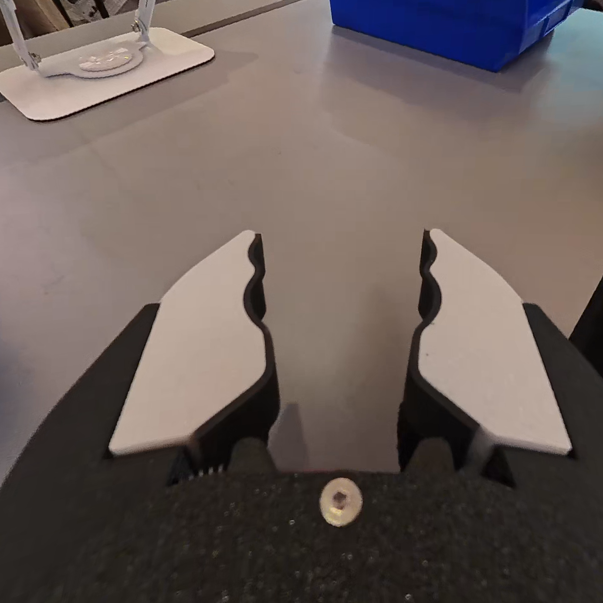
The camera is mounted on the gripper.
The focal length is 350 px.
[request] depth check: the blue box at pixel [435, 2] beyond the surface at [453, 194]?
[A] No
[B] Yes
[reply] [B]
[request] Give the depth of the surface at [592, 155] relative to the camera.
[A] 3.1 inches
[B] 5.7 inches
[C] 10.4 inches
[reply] [C]
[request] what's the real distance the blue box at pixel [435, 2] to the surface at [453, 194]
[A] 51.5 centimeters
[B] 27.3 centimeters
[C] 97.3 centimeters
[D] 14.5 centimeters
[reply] [B]
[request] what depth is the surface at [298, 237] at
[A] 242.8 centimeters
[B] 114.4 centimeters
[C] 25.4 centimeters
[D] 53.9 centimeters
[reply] [C]
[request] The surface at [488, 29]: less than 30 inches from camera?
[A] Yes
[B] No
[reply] [A]
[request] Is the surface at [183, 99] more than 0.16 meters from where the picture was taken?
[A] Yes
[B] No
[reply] [A]
